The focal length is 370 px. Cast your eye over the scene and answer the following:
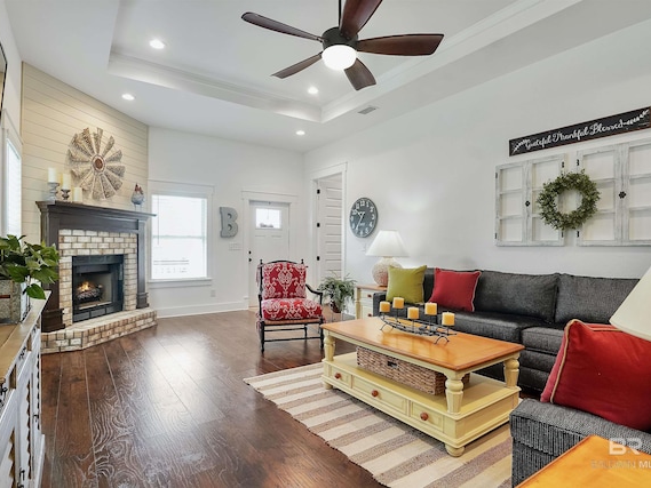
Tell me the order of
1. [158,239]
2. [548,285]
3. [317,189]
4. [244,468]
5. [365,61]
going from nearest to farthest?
[244,468], [548,285], [365,61], [158,239], [317,189]

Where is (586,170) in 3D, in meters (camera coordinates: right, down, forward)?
(2.40, -0.67, 3.47)

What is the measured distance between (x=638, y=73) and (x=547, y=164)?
0.95 meters

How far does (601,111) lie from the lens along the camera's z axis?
11.0 ft

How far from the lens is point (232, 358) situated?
3.82 m

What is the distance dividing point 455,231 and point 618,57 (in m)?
2.17

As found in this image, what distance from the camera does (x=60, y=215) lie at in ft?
13.6

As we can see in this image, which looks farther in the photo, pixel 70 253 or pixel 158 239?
pixel 158 239

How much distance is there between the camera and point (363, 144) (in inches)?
235

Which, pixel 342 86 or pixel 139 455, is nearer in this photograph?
pixel 139 455

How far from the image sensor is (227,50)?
3.95 meters

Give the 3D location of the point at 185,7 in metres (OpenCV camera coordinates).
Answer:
(-1.20, -2.04, 3.18)

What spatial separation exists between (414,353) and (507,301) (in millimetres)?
1735

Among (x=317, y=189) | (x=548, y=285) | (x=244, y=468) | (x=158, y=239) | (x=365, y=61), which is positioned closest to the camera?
(x=244, y=468)

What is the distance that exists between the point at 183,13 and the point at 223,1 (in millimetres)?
422

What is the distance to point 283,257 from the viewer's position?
7.07m

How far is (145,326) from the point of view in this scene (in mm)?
5102

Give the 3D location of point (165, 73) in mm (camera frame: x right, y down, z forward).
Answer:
(-1871, -1989, 4305)

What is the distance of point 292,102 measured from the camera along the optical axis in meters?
5.32

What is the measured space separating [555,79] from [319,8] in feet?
7.77

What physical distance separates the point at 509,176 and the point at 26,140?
5238 millimetres

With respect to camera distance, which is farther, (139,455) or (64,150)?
(64,150)

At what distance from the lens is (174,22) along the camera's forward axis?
11.2 ft
